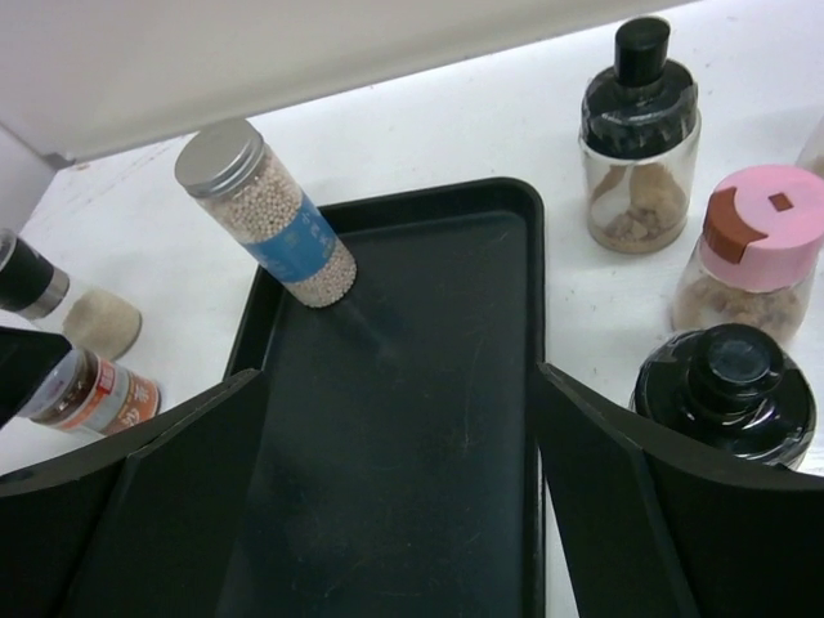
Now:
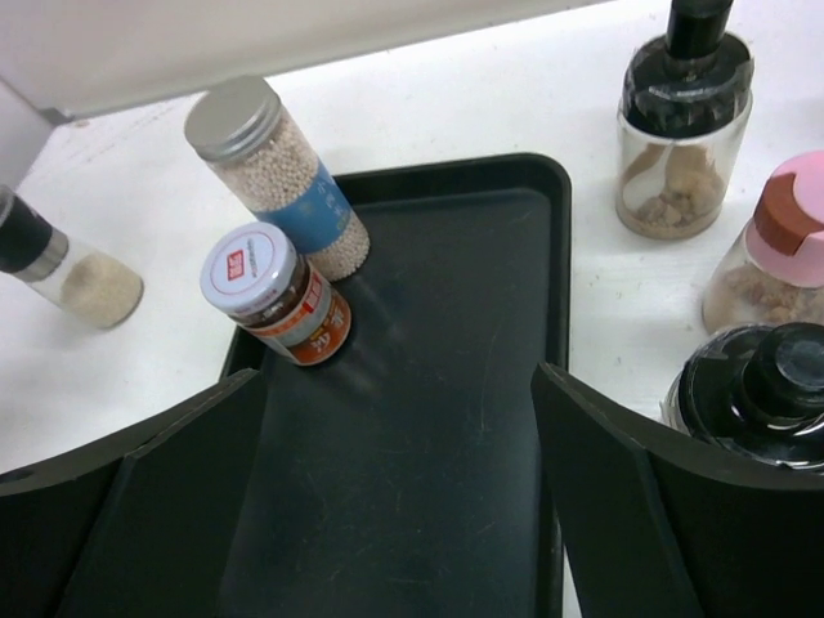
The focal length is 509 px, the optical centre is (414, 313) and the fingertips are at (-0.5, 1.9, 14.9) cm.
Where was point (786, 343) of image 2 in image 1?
[716, 343]
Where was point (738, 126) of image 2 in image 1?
[690, 145]
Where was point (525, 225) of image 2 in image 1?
[503, 246]
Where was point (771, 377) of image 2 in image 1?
[705, 376]
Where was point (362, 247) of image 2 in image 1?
[349, 273]
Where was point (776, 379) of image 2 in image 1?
[710, 377]
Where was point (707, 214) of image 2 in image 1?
[672, 227]
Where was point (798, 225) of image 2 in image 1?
[740, 235]
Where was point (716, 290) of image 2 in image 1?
[683, 299]
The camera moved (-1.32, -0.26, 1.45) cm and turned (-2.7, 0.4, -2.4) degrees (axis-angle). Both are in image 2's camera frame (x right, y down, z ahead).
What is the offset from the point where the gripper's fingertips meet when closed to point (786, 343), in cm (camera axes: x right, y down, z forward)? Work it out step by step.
Same point in image 1: (716, 343)
Lens distortion: small
Without the rotation = (716, 343) rotated by (2.7, -0.4, 2.4) degrees = (710, 331)
Parallax in x = 710 - 786 = -76 px
Pixels from centre = 710 - 414 = 296 px
Depth = (focal length * move right - pixels from centre * move ahead) / parallax = (509 * (-1.32) - 296 * 1.45) / (-76) = (-671.88 - 429.2) / (-76) = -1101.08 / (-76) = 14.5 cm
Right of the camera ~ 10.8 cm
Down from the camera ~ 0.9 cm
From the fingertips = (right, down, depth) - fingertips = (10.8, 0.9, 14.5) - (-0.5, 1.9, 14.9) = (11.3, -1.0, -0.4) cm
Between the fingers? no
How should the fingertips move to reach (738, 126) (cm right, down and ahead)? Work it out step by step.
Same point in image 1: (690, 145)
Lens distortion: small
Without the rotation = (690, 145) rotated by (2.7, -0.4, 2.4) degrees = (697, 131)
Parallax in x = 697 - 738 = -41 px
Pixels from centre = 697 - 414 = 283 px
Depth = (focal length * move right - pixels from centre * move ahead) / parallax = (509 * (-1.32) - 283 * 1.45) / (-41) = (-671.88 - 410.35) / (-41) = -1082.23 / (-41) = 26.4 cm
Right of the camera ~ 17.1 cm
Down from the camera ~ -9.8 cm
From the fingertips = (right, down, depth) - fingertips = (17.1, -9.8, 26.4) - (-0.5, 1.9, 14.9) = (17.6, -11.7, 11.5) cm
Between the fingers? no
